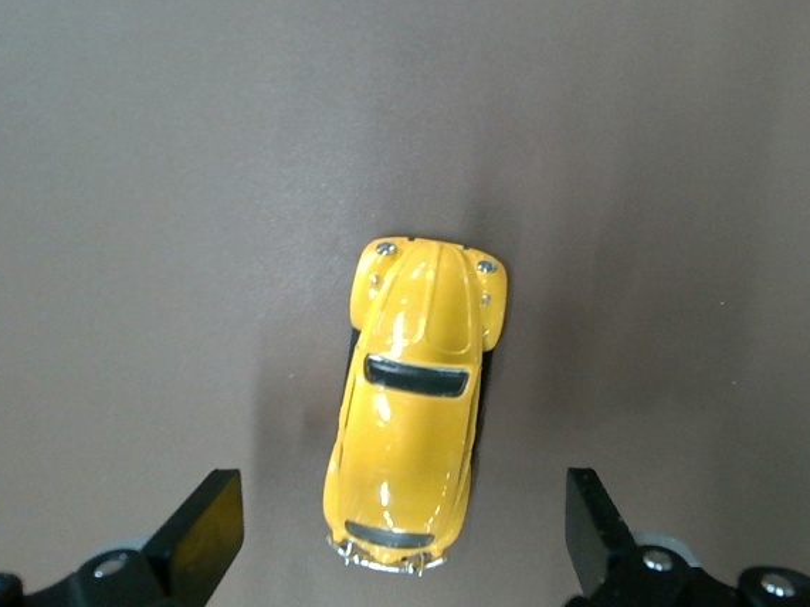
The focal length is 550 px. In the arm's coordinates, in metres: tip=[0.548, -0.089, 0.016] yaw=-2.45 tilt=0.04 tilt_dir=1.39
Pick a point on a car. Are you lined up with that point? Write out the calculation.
Car: pixel (414, 402)
Spot straight below the gripper: (405, 480)
Offset right in the picture: about 0.005 m
Offset up in the picture: about 0.027 m
Picture right, in the arm's axes = (cos(yaw), sin(yaw)) = (cos(-2.45), sin(-2.45)) = (-0.770, -0.638)
Picture up, in the arm's axes = (-sin(yaw), cos(yaw)) = (0.638, -0.770)
Move = offset right * picture right + offset up * picture up = 0.005 * (-0.770, -0.638) + 0.027 * (0.638, -0.770) = (0.013, -0.024) m
New position = tip + move = (0.548, -0.089) + (0.013, -0.024) = (0.561, -0.113) m
Length of the move = sqrt(0.013^2 + (-0.024)^2) = 0.027 m
Lined up (within 0.02 m)? 0.027 >= 0.02, so no
